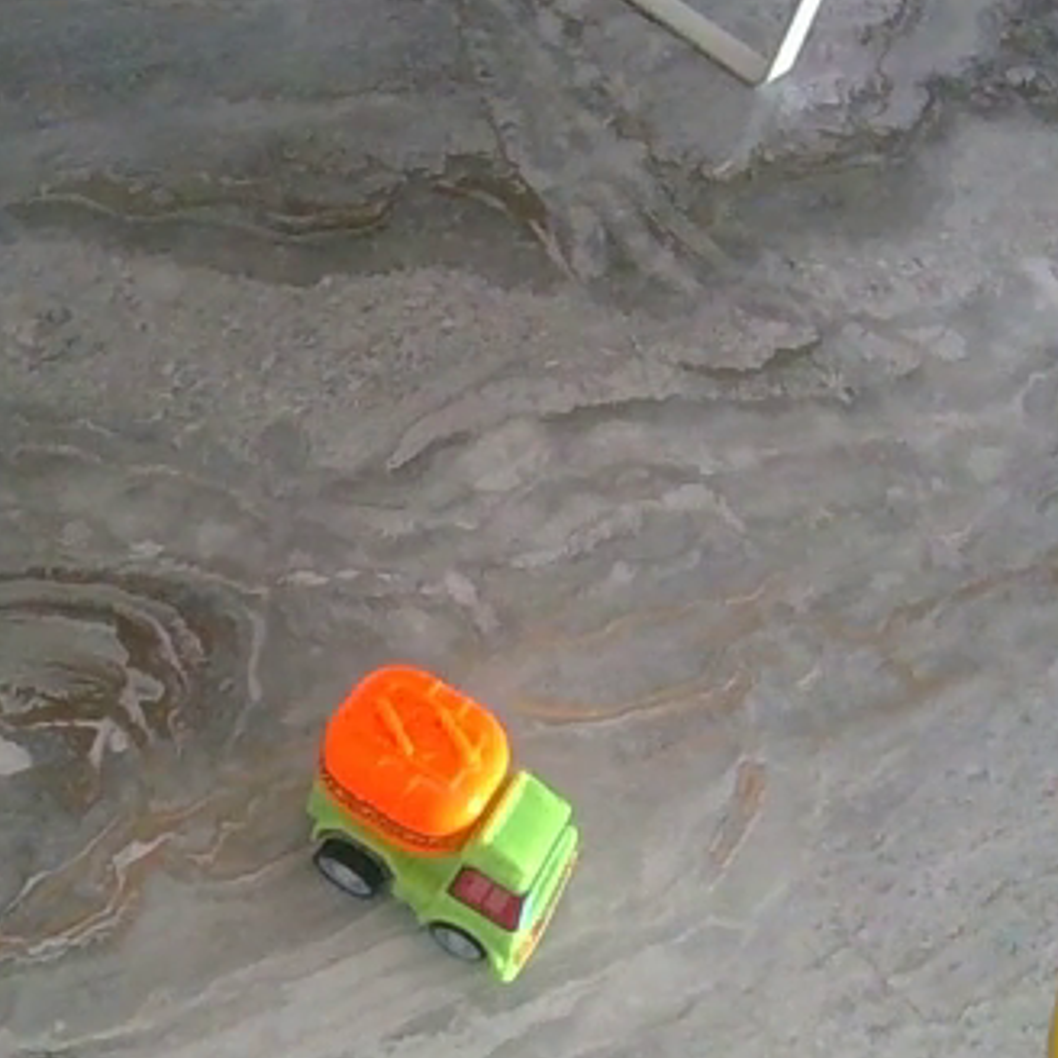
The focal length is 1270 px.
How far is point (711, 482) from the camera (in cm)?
29.1
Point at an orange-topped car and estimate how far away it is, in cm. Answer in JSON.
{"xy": [424, 808], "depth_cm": 20.4}
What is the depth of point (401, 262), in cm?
31.6
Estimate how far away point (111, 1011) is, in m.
0.214
